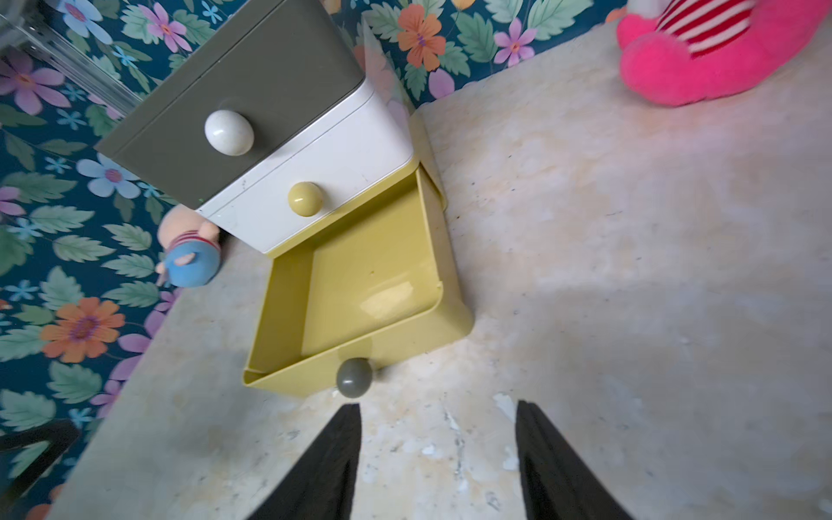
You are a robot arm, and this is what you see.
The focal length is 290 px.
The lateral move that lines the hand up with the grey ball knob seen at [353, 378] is 59 mm left.
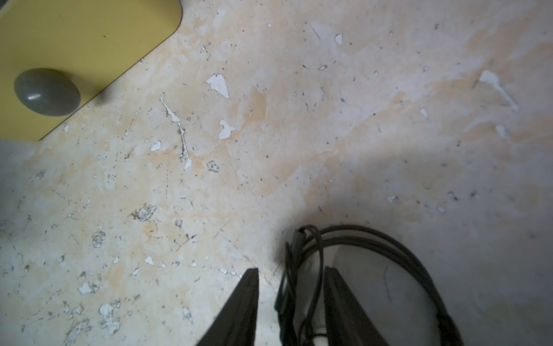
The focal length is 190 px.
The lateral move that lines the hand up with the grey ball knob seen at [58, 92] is 152 mm left.
